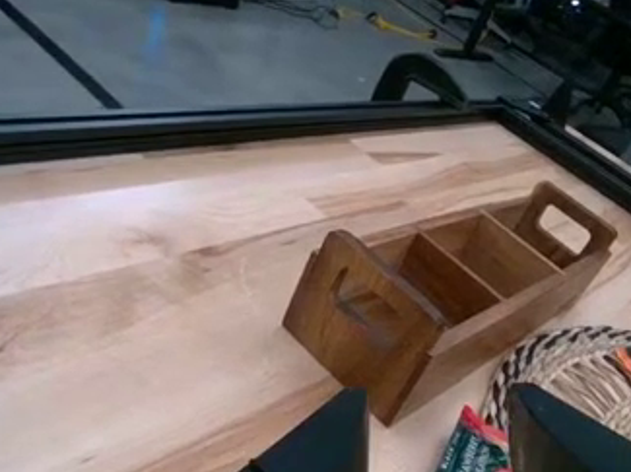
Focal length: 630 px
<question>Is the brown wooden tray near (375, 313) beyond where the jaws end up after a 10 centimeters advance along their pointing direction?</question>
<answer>Yes</answer>
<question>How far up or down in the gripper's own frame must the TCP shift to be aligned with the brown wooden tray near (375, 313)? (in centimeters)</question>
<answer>Down by 4.8 centimeters</answer>
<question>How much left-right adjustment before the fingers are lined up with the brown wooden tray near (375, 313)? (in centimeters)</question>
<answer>Left by 1.6 centimeters</answer>
